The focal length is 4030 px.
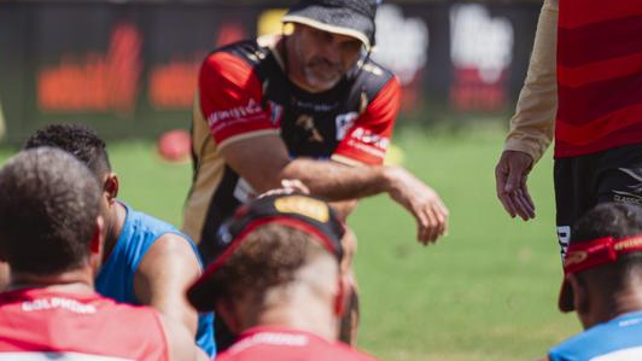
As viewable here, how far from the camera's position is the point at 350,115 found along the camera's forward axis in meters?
14.5

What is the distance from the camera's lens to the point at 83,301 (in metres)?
9.17

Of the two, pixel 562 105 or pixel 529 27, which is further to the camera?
pixel 529 27

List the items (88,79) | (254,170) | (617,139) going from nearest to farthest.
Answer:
(617,139), (254,170), (88,79)

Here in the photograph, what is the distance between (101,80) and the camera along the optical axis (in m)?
39.2

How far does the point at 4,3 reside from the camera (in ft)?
125

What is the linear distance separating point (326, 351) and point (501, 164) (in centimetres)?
460

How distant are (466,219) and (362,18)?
15.8 m

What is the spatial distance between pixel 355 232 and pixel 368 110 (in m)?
13.3

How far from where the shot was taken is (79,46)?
3894 centimetres

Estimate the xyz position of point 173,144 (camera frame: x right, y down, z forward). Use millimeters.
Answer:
(-1374, -336, 37419)

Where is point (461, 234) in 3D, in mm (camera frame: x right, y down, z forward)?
(969, 374, 27790)

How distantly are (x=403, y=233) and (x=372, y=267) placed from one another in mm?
3501

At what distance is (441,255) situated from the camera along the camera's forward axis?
25.9 m

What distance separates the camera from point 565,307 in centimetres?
955

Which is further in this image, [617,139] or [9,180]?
[617,139]

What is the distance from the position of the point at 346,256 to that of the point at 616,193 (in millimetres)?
1402

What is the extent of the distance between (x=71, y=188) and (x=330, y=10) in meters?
4.49

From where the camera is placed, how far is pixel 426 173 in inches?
1384

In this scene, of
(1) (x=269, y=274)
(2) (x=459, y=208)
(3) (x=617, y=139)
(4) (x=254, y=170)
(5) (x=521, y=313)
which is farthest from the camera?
(2) (x=459, y=208)

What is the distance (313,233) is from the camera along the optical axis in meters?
8.40

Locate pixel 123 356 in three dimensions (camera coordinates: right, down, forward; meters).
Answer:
(-0.44, 0.40, 9.08)

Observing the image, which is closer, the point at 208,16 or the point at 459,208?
the point at 459,208
